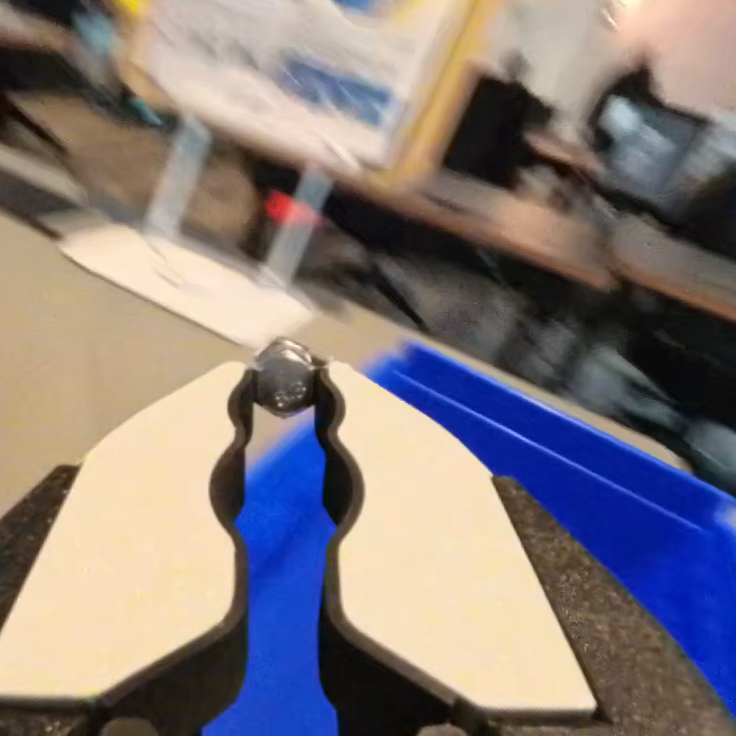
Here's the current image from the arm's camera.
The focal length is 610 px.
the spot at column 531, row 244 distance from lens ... 5.8 ft.
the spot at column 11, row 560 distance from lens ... 0.2 ft.
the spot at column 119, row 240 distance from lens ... 2.1 ft.
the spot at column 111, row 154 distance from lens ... 12.3 ft.
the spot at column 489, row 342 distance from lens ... 10.2 ft.
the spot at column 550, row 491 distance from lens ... 1.3 ft.
